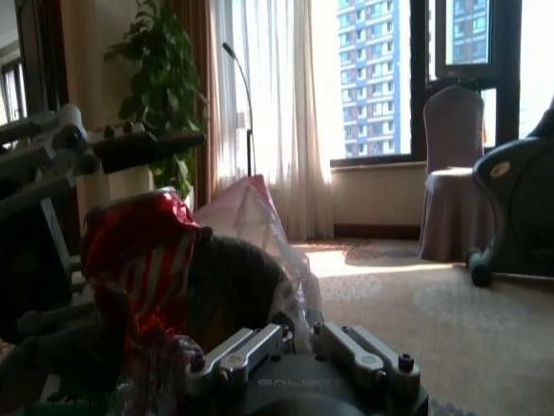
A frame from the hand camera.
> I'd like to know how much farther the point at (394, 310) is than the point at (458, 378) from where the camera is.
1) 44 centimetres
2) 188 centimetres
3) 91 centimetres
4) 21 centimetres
1)
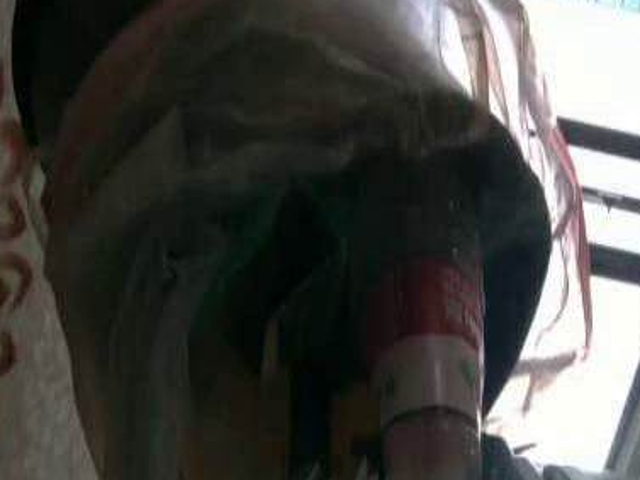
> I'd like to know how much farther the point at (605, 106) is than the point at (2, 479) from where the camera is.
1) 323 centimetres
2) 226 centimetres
2)
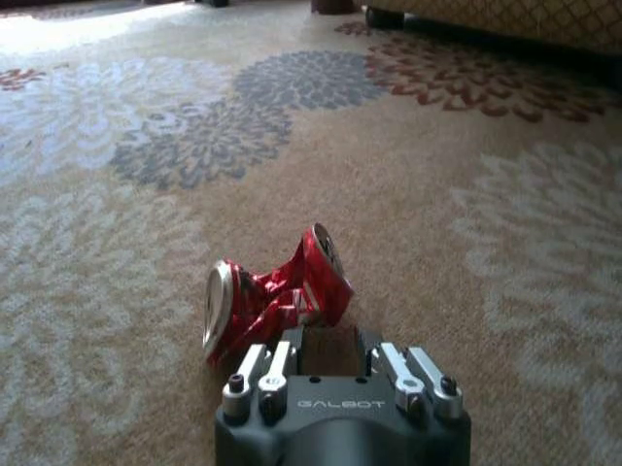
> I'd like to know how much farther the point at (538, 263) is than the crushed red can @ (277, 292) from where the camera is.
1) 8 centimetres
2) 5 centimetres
2)
